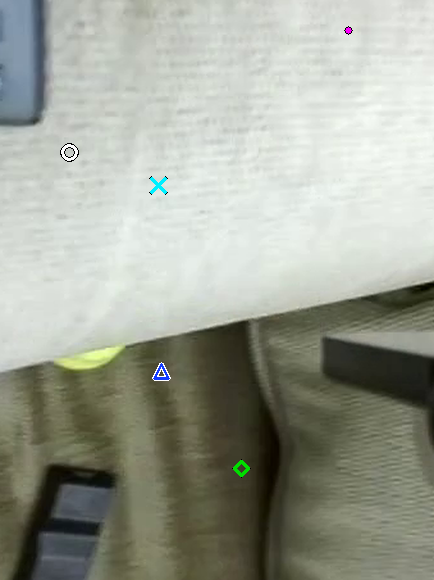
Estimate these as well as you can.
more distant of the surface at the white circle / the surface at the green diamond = surface at the green diamond
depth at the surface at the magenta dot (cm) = 30.7
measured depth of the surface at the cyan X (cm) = 29.6
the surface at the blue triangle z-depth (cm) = 63.8
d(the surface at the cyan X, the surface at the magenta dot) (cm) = 8.3
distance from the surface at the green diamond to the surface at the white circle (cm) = 42.9
